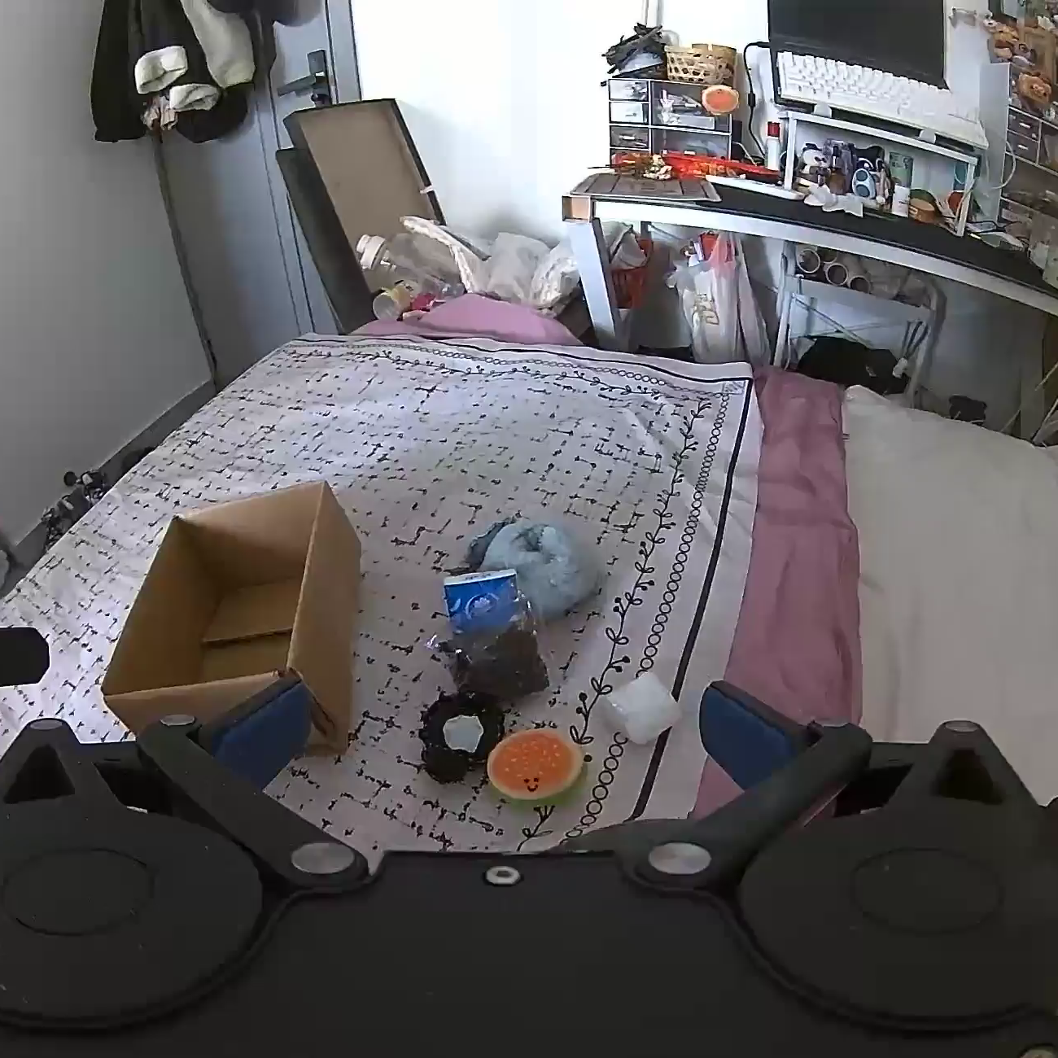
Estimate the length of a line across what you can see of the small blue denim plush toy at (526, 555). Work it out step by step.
Actual size: about 9.5 cm
Edge pixels: (489, 529), (586, 598)
Apparent size = sqrt((586 - 489)^2 + (598 - 529)^2) = 119 px
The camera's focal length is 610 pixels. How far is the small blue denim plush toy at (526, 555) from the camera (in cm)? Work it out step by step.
Distance = focal length * actual size / apparent size = 610 * 9.5 / 119 = 48.7 cm
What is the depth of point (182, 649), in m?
0.45
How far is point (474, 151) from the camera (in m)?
1.16
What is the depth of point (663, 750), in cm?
39.5
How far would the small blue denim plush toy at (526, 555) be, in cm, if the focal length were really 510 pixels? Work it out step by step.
Distance = focal length * actual size / apparent size = 510 * 9.5 / 119 = 40.7 cm
